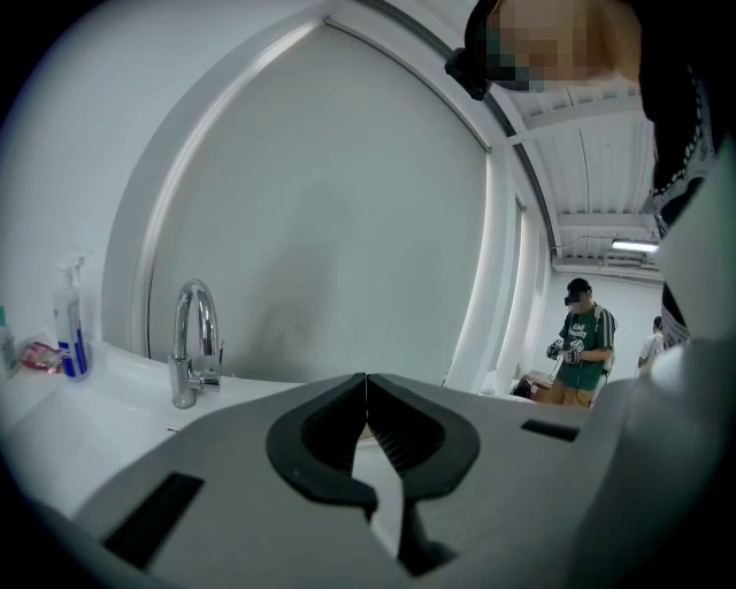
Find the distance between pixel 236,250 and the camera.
Roughly 17.1 inches.
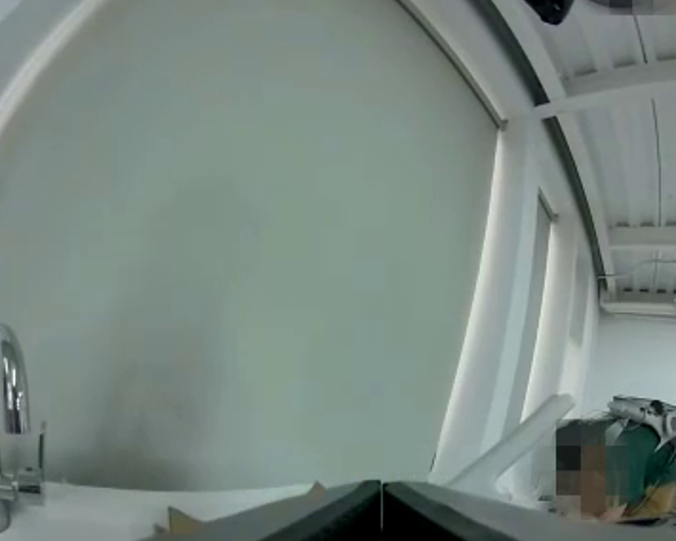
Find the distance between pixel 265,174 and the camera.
Roughly 27.6 inches.
